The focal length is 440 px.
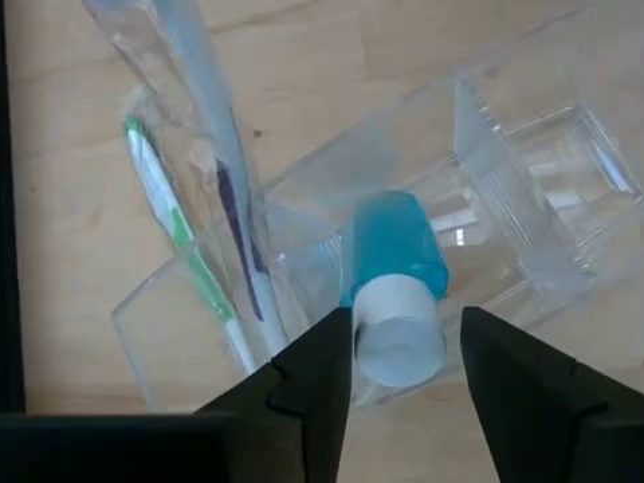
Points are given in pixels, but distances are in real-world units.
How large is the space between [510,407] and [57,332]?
10.21 inches

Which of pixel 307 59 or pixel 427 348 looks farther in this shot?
pixel 307 59

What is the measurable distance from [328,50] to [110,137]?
0.431 feet

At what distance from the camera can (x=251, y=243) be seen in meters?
0.22

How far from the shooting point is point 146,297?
0.24 m

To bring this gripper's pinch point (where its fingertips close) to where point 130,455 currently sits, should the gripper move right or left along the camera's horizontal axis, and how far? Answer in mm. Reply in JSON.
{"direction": "left", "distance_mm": 37}

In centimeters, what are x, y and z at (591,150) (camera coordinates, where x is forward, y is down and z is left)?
(16.7, -3.7, -11.0)

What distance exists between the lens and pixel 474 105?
185 millimetres

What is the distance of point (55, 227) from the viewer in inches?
10.34

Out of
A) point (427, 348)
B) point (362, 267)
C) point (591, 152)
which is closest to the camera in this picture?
point (427, 348)

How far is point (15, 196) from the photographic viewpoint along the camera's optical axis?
0.901 feet

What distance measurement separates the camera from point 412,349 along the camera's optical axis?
96 mm

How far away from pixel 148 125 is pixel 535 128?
0.643 feet

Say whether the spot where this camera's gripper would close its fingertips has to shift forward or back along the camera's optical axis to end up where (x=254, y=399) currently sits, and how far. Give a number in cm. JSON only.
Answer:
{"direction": "back", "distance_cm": 4.5}

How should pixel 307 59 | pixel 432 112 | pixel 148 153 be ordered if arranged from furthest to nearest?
pixel 148 153 → pixel 307 59 → pixel 432 112

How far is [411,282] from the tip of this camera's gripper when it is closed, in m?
0.01

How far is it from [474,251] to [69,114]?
0.24 metres

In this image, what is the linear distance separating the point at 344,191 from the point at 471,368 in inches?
4.83

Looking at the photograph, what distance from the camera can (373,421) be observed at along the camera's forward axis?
0.19 m

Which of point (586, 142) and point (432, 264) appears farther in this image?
point (586, 142)

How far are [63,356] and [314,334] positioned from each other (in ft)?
0.73

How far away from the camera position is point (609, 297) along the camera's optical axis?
6.39 inches

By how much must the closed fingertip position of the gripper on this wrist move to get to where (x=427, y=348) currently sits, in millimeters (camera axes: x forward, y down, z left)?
(-12, 4, -3)

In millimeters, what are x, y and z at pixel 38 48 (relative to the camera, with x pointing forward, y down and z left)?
(274, -114, 167)

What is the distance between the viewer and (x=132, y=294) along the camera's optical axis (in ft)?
0.79

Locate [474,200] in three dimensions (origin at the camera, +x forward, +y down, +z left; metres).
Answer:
(0.183, -0.018, -0.066)

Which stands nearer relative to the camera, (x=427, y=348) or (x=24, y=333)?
(x=427, y=348)
